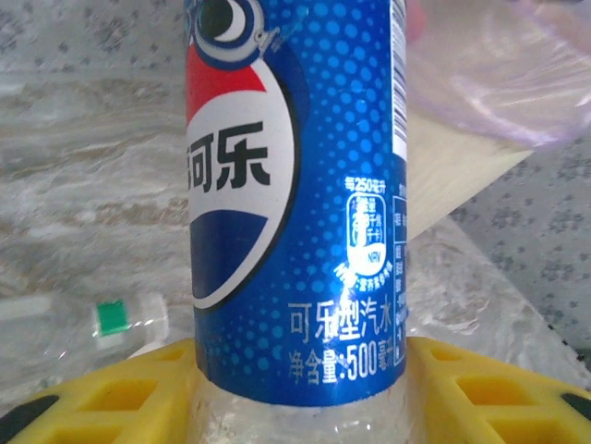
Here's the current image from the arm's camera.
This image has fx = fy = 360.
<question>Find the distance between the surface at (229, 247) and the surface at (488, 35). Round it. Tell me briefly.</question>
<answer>Looks like 24 cm.</answer>
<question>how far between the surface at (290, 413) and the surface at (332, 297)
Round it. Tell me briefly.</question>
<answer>Close to 2 cm.</answer>
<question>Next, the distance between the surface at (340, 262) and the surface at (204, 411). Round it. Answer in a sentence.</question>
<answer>It's about 4 cm.</answer>
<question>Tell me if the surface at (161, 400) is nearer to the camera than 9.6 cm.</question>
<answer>Yes.</answer>
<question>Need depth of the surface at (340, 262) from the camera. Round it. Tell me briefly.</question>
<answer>Close to 6 cm.</answer>
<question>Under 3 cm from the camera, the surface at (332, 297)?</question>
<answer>No.</answer>
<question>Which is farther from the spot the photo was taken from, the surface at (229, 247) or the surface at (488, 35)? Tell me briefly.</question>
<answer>The surface at (488, 35), by depth.</answer>
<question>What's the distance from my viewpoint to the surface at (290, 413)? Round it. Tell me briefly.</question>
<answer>6 cm or so.</answer>
